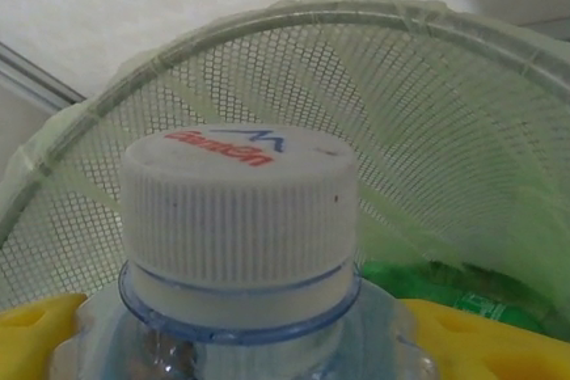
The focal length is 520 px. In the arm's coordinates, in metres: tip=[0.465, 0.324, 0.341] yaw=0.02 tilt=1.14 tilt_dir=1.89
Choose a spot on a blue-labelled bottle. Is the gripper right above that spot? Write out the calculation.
Blue-labelled bottle: pixel (243, 326)
Going straight down, the gripper lands at: (241, 323)
Gap right in the picture: about 0.009 m
Gap up in the picture: about -0.005 m
Picture right, in the arm's axes = (cos(yaw), sin(yaw)) = (cos(0.02), sin(0.02)) = (1.000, 0.020)
Picture up, in the arm's axes = (-sin(yaw), cos(yaw)) = (-0.020, 1.000)
Move = gap right * picture right + gap up * picture up = 0.009 * (1.000, 0.020) + (-0.005) * (-0.020, 1.000) = (0.009, -0.005) m
Goal = tip + move = (0.465, 0.324) + (0.009, -0.005) = (0.474, 0.319) m
Distance to move = sqrt(0.009^2 + (-0.005)^2) = 0.010 m
Lined up (within 0.02 m)? 0.010 < 0.02, so yes
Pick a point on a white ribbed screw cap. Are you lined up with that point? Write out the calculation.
White ribbed screw cap: pixel (240, 212)
Going straight down, the gripper lands at: (241, 323)
Gap right in the picture: about 0.016 m
Gap up in the picture: about 0.007 m
Picture right, in the arm's axes = (cos(yaw), sin(yaw)) = (cos(0.02), sin(0.02)) = (1.000, 0.020)
Picture up, in the arm's axes = (-sin(yaw), cos(yaw)) = (-0.020, 1.000)
Move = gap right * picture right + gap up * picture up = 0.016 * (1.000, 0.020) + 0.007 * (-0.020, 1.000) = (0.016, 0.007) m
Goal = tip + move = (0.465, 0.324) + (0.016, 0.007) = (0.481, 0.331) m
Distance to move = sqrt(0.016^2 + 0.007^2) = 0.017 m
Lined up (within 0.02 m)? 0.017 < 0.02, so yes
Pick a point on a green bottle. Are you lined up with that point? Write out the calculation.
Green bottle: pixel (495, 296)
Going straight down, the gripper lands at: (241, 323)
Gap right in the picture: about 0.008 m
Gap up in the picture: about 0.073 m
Picture right, in the arm's axes = (cos(yaw), sin(yaw)) = (cos(0.02), sin(0.02)) = (1.000, 0.020)
Picture up, in the arm's axes = (-sin(yaw), cos(yaw)) = (-0.020, 1.000)
Move = gap right * picture right + gap up * picture up = 0.008 * (1.000, 0.020) + 0.073 * (-0.020, 1.000) = (0.007, 0.073) m
Goal = tip + move = (0.465, 0.324) + (0.007, 0.073) = (0.472, 0.397) m
Distance to move = sqrt(0.007^2 + 0.073^2) = 0.073 m
Lined up (within 0.02 m)? 0.073 >= 0.02, so no
